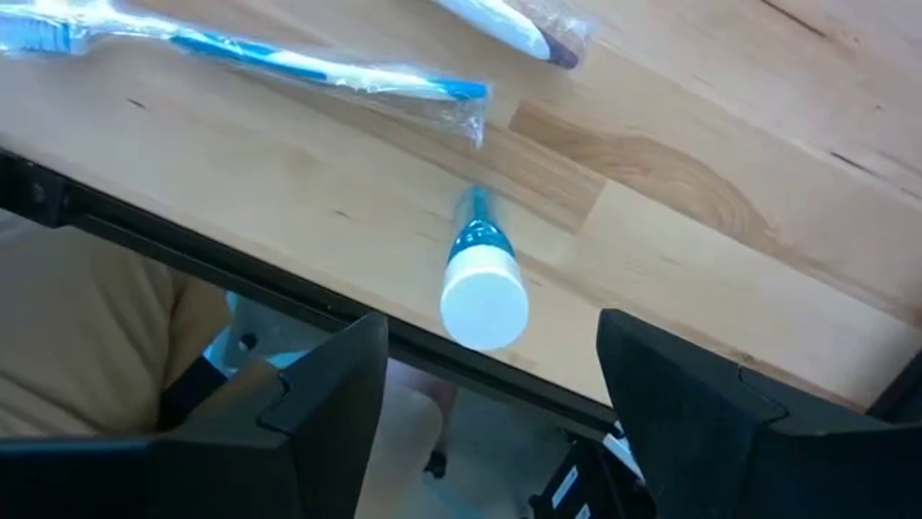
> How far does the TCP still need to travel forward to reach the level of the plastic-wrapped toothbrush at <46, 28>?
roughly 4.0 inches
> How far does the TCP still need to travel forward to reach the level of the white cap at <484, 296>?
roughly 0.8 inches
> Across and up/down, how far is the plastic-wrapped toothbrush at <46, 28> from where the TCP is pointing?
6.7 inches left and 2.9 inches up
